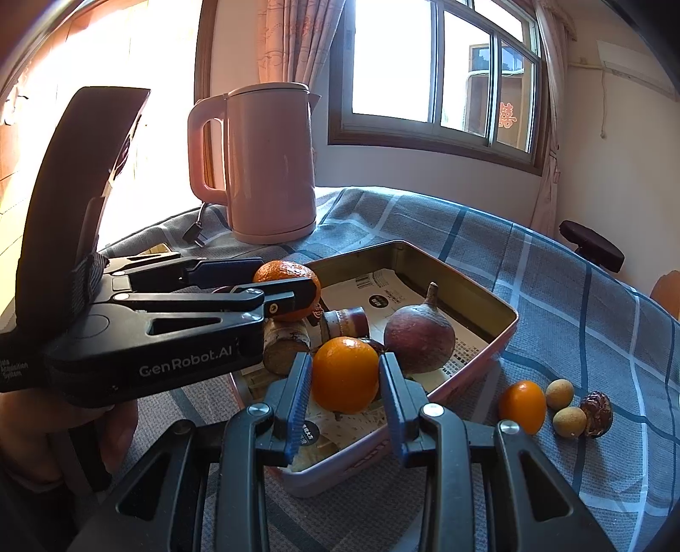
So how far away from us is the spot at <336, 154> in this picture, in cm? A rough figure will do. 101
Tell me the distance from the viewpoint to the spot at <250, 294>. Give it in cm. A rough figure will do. 11
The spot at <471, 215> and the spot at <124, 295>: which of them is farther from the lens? spot at <471, 215>
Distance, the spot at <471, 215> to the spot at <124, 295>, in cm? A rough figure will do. 39
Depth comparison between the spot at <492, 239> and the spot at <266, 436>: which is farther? spot at <492, 239>
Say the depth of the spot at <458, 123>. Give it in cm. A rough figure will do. 122
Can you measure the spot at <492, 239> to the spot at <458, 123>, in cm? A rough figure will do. 141
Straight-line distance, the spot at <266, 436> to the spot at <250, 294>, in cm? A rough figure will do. 6
